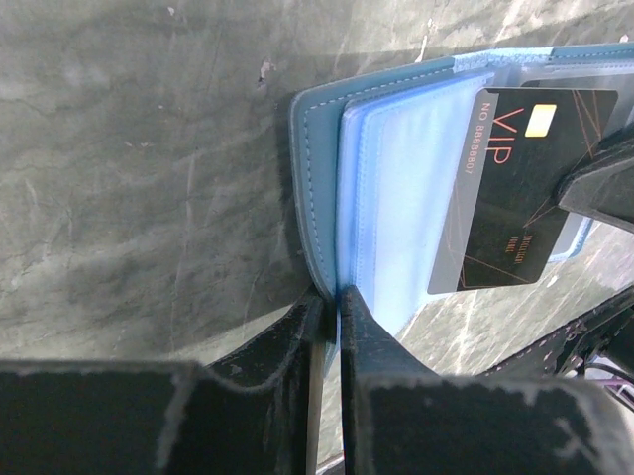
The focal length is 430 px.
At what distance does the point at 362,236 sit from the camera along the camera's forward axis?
13.0 centimetres

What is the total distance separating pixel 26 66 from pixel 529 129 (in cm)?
13.7

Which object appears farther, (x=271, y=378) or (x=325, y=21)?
(x=325, y=21)

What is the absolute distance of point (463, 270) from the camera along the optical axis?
0.558 feet

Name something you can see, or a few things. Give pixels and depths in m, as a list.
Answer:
- black credit card (517, 197): 0.154 m
- open card holder (315, 169): 0.114 m

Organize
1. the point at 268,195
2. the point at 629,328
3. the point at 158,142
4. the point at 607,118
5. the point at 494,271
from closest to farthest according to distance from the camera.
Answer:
the point at 158,142
the point at 268,195
the point at 607,118
the point at 494,271
the point at 629,328

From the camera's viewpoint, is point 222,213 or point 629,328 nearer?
point 222,213

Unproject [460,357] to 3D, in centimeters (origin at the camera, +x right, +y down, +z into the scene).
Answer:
(9.1, 7.7, 26.4)

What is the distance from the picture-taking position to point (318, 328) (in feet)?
0.36

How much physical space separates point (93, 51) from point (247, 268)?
69mm

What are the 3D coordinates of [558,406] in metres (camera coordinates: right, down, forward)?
(0.018, 0.013, 0.031)

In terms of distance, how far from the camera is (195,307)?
129 mm

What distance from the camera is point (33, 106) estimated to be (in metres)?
0.08

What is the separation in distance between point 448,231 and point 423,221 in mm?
16

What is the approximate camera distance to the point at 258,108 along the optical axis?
105 mm

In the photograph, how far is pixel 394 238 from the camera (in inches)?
5.52

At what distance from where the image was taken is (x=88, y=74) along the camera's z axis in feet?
0.28

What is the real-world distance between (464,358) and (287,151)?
210 mm
